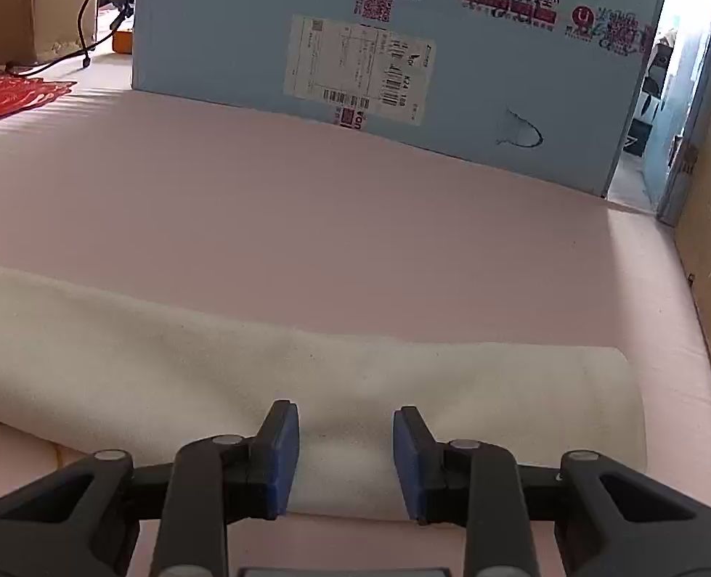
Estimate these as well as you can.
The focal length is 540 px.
how far the spot at 177,477 from the spot at 216,102
Use mm. Roughly is fine. Digits only.

466

Who's farther from the camera here, the spot at 640,25 or the spot at 177,477?

spot at 640,25

In this picture, how far from the camera is the spot at 312,189? Use mm. Roughly is fine. Digits only.

341

